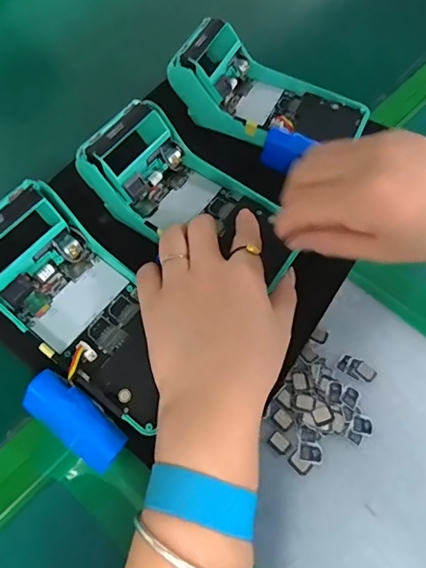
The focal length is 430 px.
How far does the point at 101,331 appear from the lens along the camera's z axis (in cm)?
29.5

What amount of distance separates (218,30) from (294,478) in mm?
353

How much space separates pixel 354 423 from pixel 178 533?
0.474 feet

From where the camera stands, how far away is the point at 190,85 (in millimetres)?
356

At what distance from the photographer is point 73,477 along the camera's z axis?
0.29 metres

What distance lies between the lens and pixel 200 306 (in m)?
0.26

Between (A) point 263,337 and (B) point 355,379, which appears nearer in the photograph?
(A) point 263,337

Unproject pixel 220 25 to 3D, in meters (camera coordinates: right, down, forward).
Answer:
(0.006, -0.224, 0.359)

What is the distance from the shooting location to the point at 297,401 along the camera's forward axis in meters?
0.31

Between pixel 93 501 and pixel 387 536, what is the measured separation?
0.18 metres

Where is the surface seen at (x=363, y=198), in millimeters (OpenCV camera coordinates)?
(83, -48, 240)

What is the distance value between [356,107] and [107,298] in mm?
275

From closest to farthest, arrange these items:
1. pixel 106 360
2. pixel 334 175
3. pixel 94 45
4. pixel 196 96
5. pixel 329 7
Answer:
pixel 334 175
pixel 106 360
pixel 196 96
pixel 94 45
pixel 329 7

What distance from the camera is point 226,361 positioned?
0.830 feet

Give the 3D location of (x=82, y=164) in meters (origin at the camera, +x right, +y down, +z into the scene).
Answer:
(-0.094, -0.086, 0.303)

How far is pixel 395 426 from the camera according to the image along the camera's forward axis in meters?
0.31

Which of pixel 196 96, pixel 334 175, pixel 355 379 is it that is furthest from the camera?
pixel 196 96

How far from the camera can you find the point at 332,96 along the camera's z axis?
38.6 centimetres

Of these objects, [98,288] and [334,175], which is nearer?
[334,175]

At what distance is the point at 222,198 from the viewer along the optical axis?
1.141 feet

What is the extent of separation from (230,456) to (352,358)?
0.13 m

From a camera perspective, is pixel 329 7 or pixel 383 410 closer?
pixel 383 410

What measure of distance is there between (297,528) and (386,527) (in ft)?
0.18
